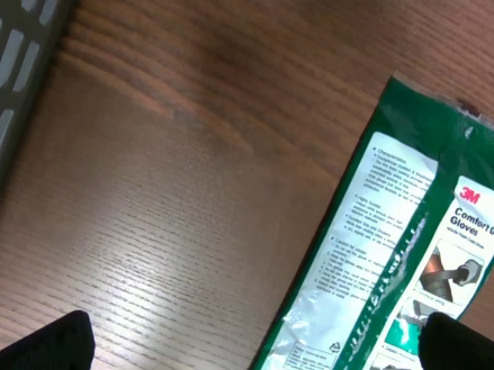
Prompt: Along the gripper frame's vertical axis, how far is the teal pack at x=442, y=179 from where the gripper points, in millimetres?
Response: Down 25 millimeters.

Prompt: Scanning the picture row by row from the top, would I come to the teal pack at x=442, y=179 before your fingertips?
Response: Yes.

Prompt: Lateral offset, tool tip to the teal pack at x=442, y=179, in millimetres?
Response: Right 133 millimeters.

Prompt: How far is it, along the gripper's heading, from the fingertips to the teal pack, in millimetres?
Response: 166 millimeters.

